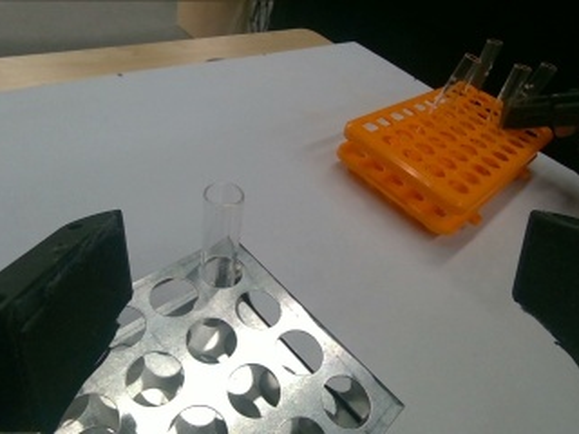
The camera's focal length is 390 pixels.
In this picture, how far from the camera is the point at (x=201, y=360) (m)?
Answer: Looks like 0.138 m.
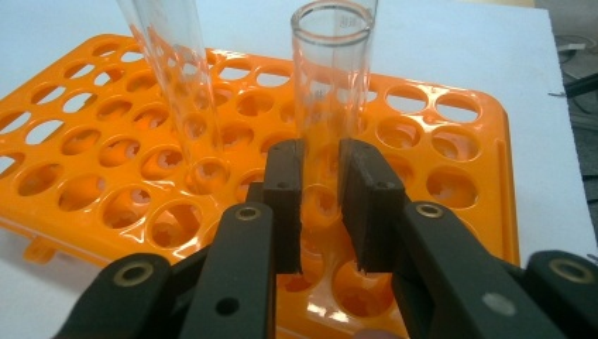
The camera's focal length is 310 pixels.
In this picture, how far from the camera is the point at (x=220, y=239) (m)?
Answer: Looks like 0.065 m.
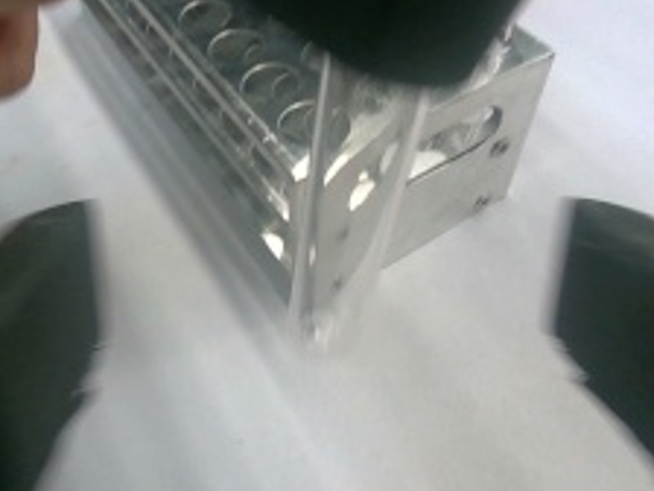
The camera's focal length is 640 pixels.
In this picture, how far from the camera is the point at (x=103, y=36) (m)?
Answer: Looks like 0.343 m.
